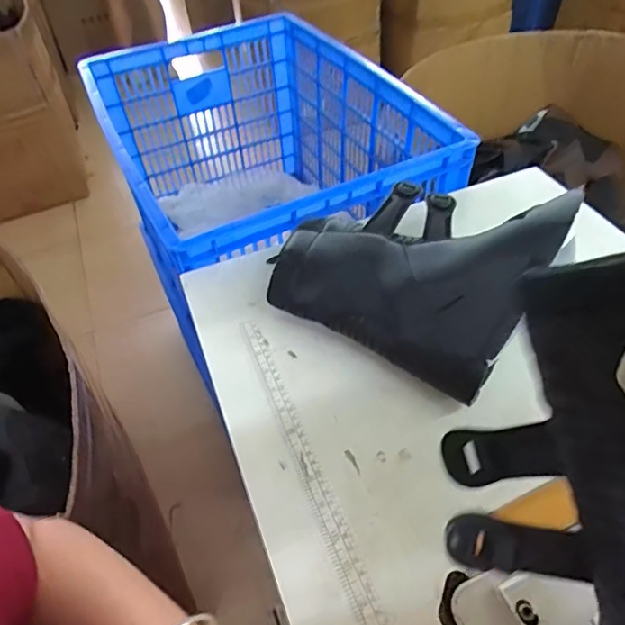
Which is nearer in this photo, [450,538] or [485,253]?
[450,538]

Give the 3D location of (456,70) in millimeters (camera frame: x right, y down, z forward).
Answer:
(377, -634, 1324)

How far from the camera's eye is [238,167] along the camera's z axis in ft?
4.561

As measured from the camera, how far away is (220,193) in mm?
1390

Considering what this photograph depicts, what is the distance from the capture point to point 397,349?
0.510 meters

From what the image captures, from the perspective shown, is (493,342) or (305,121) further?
(305,121)

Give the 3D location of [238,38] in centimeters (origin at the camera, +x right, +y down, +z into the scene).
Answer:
(-17.3, -63.6, 116.4)

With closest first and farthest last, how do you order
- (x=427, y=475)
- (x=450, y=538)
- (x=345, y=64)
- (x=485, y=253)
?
(x=450, y=538), (x=427, y=475), (x=485, y=253), (x=345, y=64)

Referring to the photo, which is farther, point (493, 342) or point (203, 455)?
point (203, 455)

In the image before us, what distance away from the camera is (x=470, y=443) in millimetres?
314

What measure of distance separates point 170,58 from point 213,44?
0.343 feet

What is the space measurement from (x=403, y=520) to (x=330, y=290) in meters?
0.245

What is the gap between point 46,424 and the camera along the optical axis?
91.2 centimetres

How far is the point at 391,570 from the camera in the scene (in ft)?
1.323

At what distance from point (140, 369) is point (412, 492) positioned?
153.8 cm

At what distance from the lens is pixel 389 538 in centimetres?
41.9

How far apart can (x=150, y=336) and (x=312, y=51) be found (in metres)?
1.136

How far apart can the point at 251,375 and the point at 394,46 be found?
2.248 metres

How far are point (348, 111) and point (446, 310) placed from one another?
2.505 ft

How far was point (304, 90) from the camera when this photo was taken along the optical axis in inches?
49.13

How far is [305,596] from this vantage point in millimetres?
399

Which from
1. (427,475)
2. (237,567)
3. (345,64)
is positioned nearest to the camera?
(427,475)

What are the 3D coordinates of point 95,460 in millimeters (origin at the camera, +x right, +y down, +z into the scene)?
(-302, 206, 695)
